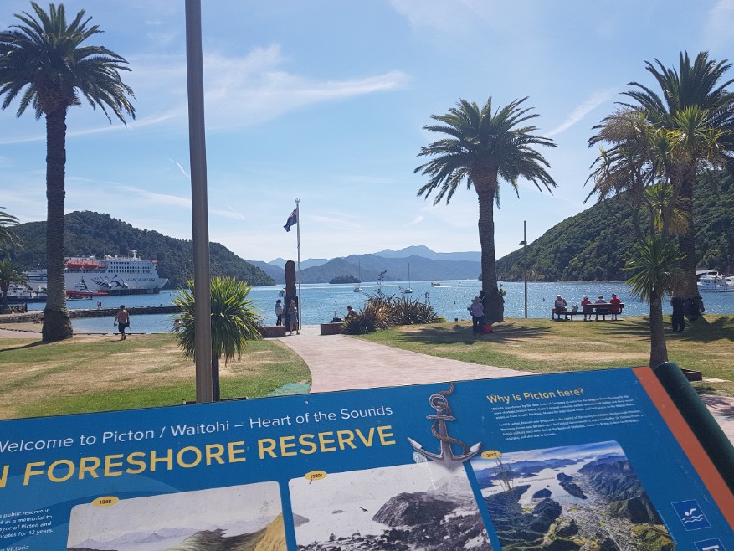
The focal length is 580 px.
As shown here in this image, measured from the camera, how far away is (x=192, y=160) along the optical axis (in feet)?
14.4

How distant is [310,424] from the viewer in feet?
7.76

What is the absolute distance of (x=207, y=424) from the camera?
230cm

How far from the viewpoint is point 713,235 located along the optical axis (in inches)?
2802

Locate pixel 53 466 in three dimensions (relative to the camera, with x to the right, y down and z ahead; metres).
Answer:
(-1.12, 0.68, 2.09)

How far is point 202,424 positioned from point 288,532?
550mm

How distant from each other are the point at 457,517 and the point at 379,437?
16.5 inches

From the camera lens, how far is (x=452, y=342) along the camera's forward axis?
1829cm

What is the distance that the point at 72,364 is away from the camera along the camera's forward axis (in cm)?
1556

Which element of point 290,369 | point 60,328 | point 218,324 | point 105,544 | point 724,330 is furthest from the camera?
point 60,328

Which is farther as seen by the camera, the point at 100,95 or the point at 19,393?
the point at 100,95

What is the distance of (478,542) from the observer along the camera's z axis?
6.91 ft

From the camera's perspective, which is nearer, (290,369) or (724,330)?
(290,369)

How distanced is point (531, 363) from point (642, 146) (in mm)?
5126

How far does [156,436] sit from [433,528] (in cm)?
109

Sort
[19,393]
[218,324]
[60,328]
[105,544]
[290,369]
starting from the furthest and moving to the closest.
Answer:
[60,328] → [290,369] → [19,393] → [218,324] → [105,544]

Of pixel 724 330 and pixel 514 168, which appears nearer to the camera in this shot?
pixel 724 330

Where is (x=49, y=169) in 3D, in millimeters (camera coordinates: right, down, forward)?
(-12988, -4330, 24013)

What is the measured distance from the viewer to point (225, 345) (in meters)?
8.89

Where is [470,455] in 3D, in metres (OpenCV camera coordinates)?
(0.42, 0.72, 2.35)

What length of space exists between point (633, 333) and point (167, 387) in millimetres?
15602

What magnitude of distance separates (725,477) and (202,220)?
3581 millimetres

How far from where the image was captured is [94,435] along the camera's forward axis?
221 centimetres
